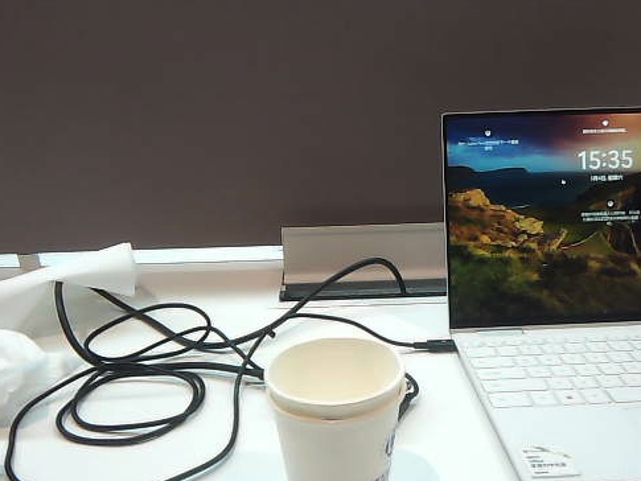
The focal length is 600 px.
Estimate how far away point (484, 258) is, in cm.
54.5
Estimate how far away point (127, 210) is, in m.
0.718
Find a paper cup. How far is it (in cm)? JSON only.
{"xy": [335, 431], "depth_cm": 28.7}
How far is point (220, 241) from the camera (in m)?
0.738
